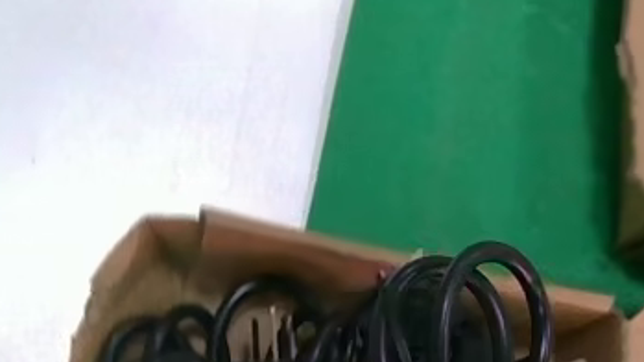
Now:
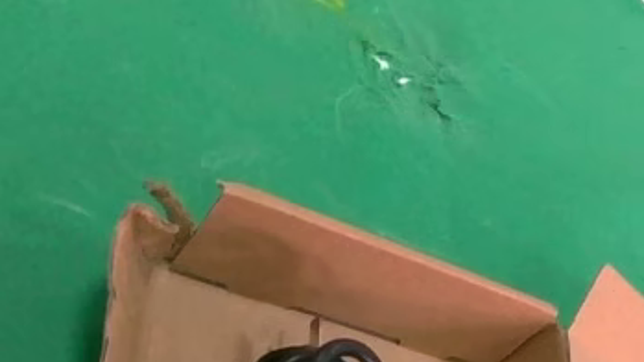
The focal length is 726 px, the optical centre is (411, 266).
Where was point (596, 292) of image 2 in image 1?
out of view
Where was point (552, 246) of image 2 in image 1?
out of view
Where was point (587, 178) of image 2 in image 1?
out of view
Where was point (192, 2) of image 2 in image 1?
out of view
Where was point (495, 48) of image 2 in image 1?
out of view
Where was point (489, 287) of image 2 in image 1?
out of view
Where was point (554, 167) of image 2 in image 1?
out of view
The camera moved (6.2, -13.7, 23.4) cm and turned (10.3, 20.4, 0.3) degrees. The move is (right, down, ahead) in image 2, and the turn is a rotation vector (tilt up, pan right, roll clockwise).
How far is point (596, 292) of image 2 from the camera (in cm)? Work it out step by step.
Same point in image 1: out of view, so can't triangulate
Depth by eye ~ 37.4 cm
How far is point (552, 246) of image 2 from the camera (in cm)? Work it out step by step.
Same point in image 1: out of view, so can't triangulate
Depth by eye ~ 47.3 cm
